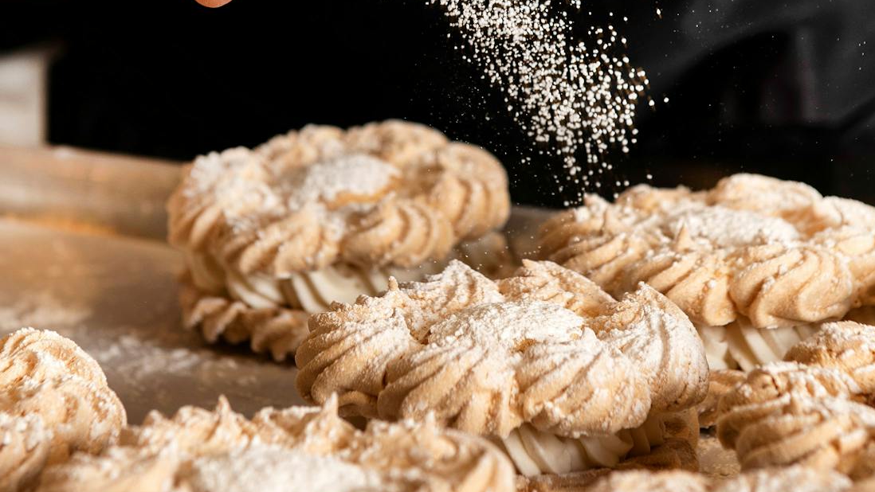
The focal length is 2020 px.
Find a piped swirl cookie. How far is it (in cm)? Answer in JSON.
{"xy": [515, 365], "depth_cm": 47.7}
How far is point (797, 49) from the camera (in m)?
0.632
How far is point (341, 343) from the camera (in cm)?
49.4
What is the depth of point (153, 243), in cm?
72.5
